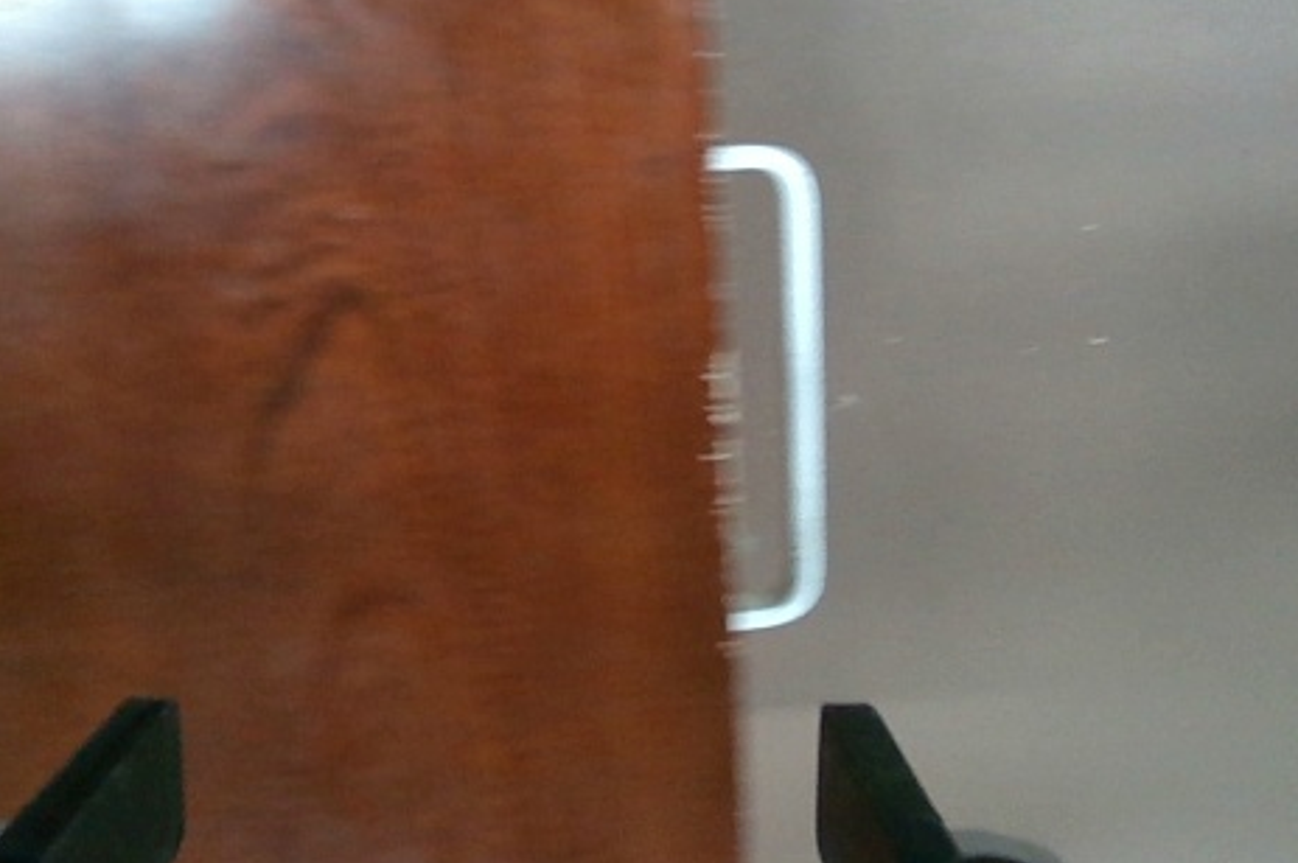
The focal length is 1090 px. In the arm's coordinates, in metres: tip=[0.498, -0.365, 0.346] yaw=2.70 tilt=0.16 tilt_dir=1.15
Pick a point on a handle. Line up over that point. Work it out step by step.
Handle: pixel (805, 388)
Where the gripper would land: (526, 449)
Error right in the picture ≈ 0.125 m
Error up in the picture ≈ -0.048 m, after correcting for the viewing angle (in raw pixels, the point is above the landing spot)
Picture right, in the arm's axes = (cos(yaw), sin(yaw)) = (cos(2.70), sin(2.70)) = (-0.904, 0.427)
Picture up, in the arm's axes = (-sin(yaw), cos(yaw)) = (-0.427, -0.904)
Move = error right × picture right + error up × picture up = 0.125 × (-0.904, 0.427) + (-0.048) × (-0.427, -0.904) = (-0.093, 0.097) m
Target = tip + move = (0.498, -0.365) + (-0.093, 0.097) = (0.405, -0.268) m
Distance to move = √((-0.093)² + 0.097²) = 0.134 m
Already lined up (within 0.02 m)? 0.134 ≥ 0.02, so no
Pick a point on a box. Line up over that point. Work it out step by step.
Box: pixel (281, 393)
Where the gripper would land: (526, 449)
Error right in the picture ≈ -0.066 m
Error up in the picture ≈ 0.018 m
Picture right, in the arm's axes = (cos(yaw), sin(yaw)) = (cos(2.70), sin(2.70)) = (-0.904, 0.427)
Picture up, in the arm's axes = (-sin(yaw), cos(yaw)) = (-0.427, -0.904)
Move = error right × picture right + error up × picture up = -0.066 × (-0.904, 0.427) + 0.018 × (-0.427, -0.904) = (0.052, -0.044) m
Target = tip + move = (0.498, -0.365) + (0.052, -0.044) = (0.550, -0.409) m
Distance to move = √(0.052² + (-0.044)²) = 0.068 m
Already lined up (within 0.02 m)? 0.068 ≥ 0.02, so no
